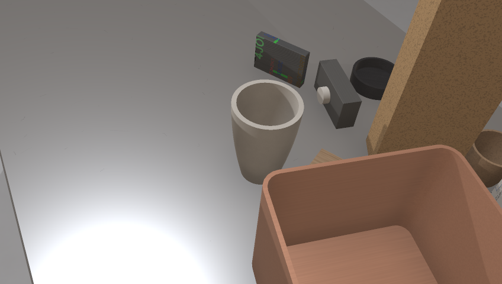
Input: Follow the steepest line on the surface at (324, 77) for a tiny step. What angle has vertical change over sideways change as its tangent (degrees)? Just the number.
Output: 89
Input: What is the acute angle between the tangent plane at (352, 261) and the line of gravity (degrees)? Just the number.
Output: 90
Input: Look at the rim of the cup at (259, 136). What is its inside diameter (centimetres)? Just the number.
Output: 6.0
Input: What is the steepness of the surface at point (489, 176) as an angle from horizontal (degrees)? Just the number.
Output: 80
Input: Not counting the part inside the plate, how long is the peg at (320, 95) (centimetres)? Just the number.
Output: 0.9
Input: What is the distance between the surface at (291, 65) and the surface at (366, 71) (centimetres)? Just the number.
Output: 11.6
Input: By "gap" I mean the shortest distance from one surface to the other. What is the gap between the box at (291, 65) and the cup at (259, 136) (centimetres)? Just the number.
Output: 11.8
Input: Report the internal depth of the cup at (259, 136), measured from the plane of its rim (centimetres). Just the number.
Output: 9.7
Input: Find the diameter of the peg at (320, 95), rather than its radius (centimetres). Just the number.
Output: 2.1
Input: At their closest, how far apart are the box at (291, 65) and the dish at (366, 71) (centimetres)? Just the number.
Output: 6.4
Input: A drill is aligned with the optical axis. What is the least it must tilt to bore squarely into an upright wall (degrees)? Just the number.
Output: 48
